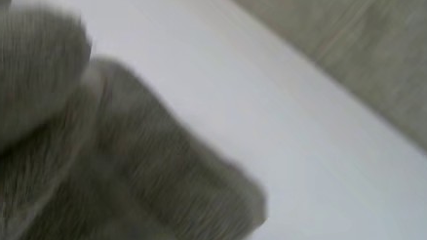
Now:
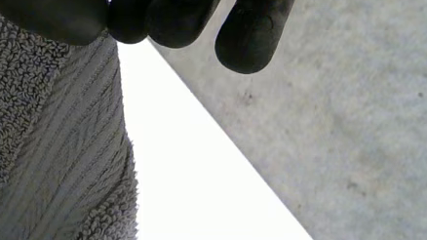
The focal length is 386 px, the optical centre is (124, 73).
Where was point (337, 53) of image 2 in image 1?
out of view
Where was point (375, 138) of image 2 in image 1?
out of view
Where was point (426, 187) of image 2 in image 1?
out of view
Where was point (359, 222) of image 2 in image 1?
out of view
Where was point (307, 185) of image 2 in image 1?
out of view
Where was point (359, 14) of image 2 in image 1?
out of view
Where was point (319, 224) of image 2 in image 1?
out of view
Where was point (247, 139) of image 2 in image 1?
out of view
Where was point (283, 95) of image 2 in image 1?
out of view
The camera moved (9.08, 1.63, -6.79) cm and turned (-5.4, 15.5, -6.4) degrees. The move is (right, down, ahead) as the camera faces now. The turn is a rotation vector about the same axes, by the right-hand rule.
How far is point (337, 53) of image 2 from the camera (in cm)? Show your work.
In image 1: out of view, so can't triangulate
Estimated depth ≈ 58.0 cm
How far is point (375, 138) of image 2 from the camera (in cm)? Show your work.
In image 1: out of view, so can't triangulate
Estimated depth ≈ 56.3 cm
